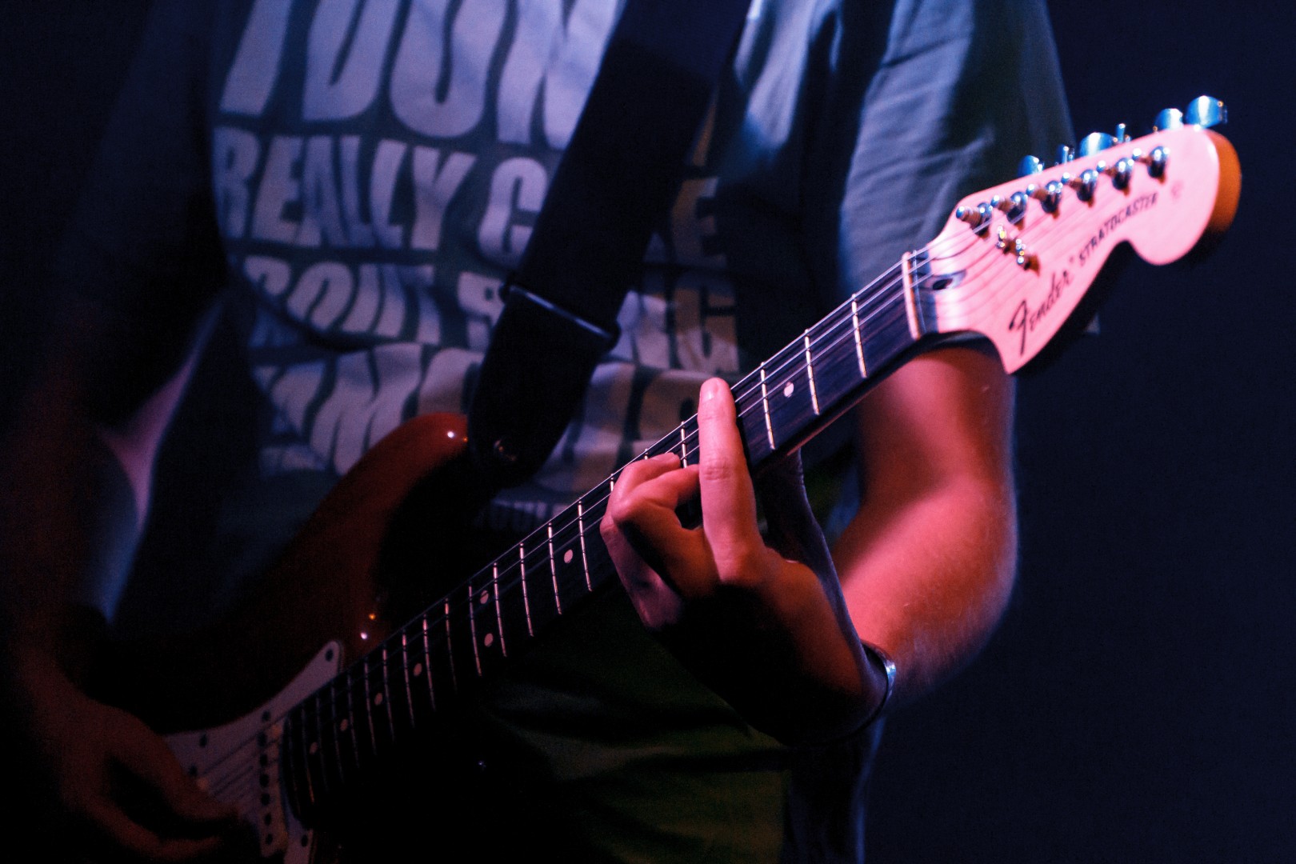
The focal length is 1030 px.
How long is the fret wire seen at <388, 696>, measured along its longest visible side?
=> 5.8cm
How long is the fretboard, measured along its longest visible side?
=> 44.3cm
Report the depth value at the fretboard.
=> 56.2cm
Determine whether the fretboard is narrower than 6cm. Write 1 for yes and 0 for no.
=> 1
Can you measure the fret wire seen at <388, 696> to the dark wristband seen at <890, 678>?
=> 30.4cm
